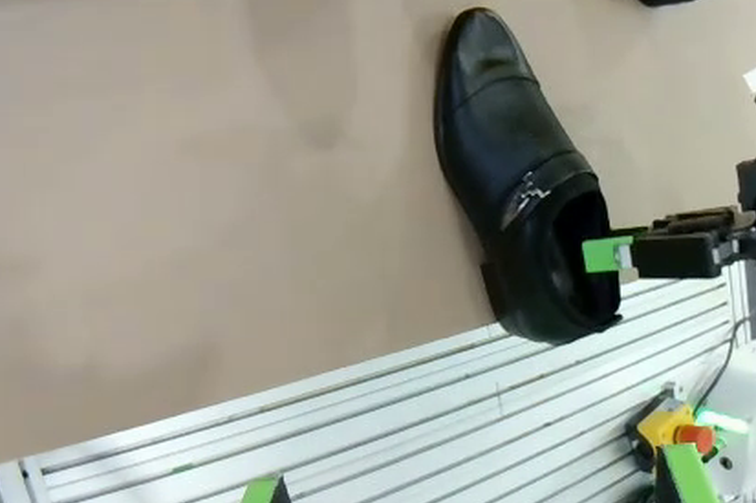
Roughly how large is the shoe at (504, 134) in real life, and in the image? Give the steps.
True size ≈ 26.9 cm
Opposite edges: (461, 15), (579, 338)
Size in the image = sqrt((579 - 461)^2 + (338 - 15)^2) = 344 px
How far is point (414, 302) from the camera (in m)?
0.504
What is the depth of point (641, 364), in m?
0.873
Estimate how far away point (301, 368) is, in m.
0.451
